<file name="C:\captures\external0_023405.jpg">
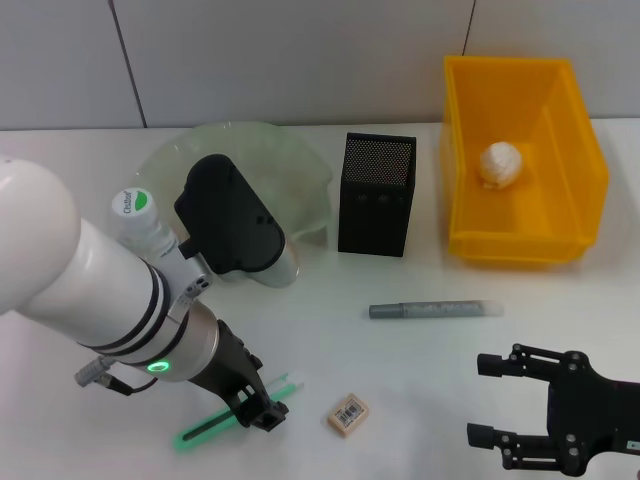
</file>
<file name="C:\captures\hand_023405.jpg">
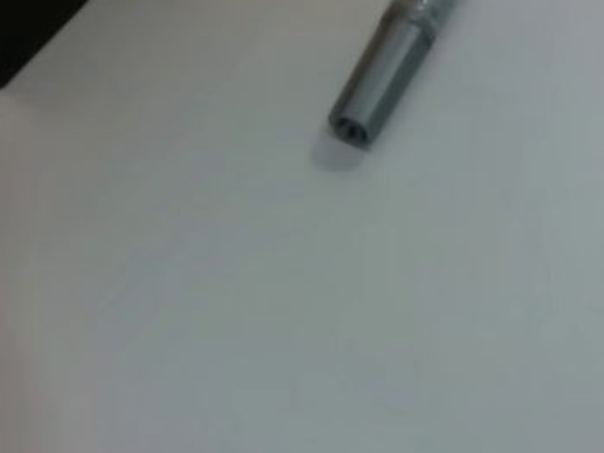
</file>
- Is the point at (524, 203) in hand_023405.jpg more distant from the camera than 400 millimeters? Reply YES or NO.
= NO
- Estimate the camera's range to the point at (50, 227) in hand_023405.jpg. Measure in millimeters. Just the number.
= 244
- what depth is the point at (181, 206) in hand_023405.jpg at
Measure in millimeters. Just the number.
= 246
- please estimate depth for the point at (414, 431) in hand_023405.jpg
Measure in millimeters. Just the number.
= 223
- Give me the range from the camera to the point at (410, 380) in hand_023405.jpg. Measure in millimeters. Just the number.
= 228
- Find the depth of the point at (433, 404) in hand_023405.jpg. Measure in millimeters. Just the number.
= 226
